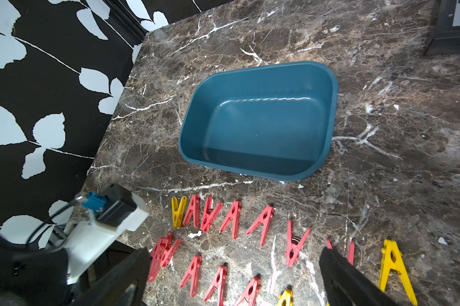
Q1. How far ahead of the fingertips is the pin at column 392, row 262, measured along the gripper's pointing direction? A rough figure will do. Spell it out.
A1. Six centimetres

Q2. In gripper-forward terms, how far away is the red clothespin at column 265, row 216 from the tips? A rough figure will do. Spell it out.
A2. Fourteen centimetres

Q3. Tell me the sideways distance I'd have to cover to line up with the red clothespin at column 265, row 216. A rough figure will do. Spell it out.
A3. Right by five centimetres

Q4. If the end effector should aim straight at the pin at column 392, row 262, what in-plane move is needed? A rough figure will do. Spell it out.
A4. Right by seventeen centimetres, down by nine centimetres

